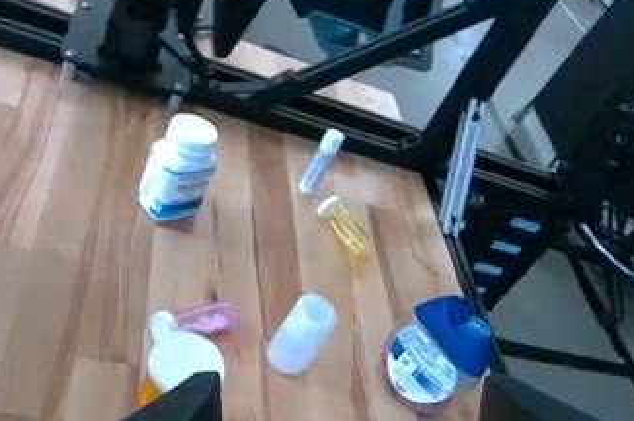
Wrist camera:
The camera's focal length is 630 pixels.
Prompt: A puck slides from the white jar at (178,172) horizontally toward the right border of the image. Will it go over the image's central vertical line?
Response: yes

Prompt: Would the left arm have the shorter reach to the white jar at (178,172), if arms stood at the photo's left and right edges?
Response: yes

